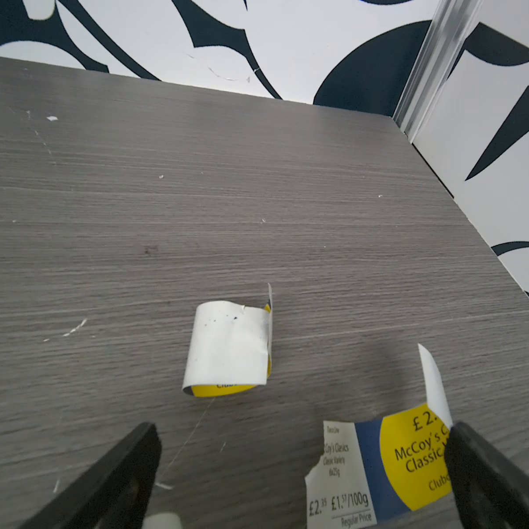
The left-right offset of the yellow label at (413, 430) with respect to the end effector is 0.052 metres right.
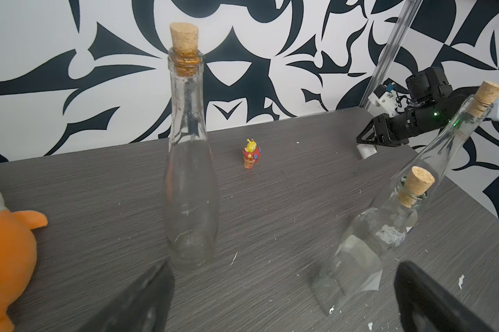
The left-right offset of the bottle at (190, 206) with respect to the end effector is 0.107 metres left.
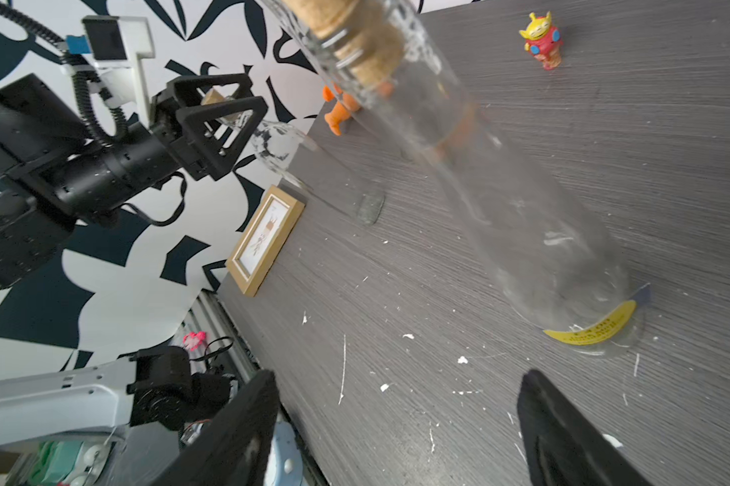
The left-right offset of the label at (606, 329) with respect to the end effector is 0.123 metres right.
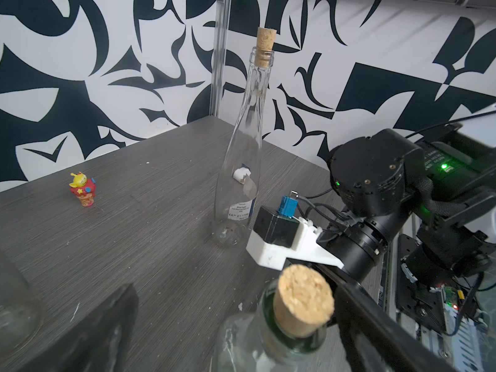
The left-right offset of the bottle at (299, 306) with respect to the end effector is 0.029 metres right.
